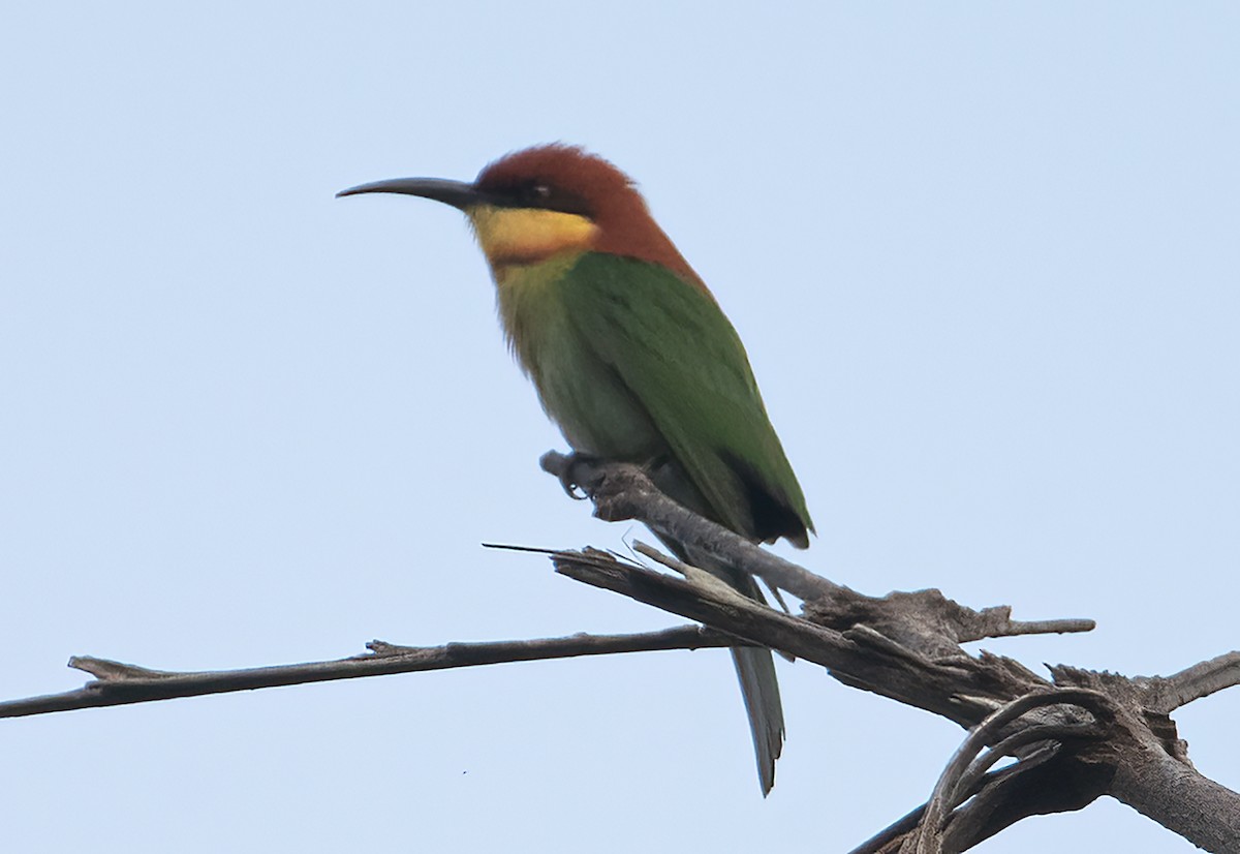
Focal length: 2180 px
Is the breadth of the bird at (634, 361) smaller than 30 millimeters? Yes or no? No.
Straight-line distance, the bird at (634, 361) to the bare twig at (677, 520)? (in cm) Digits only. 15.3
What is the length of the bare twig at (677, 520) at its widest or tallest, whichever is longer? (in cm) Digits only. 7.0
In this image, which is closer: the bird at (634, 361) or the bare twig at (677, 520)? bare twig
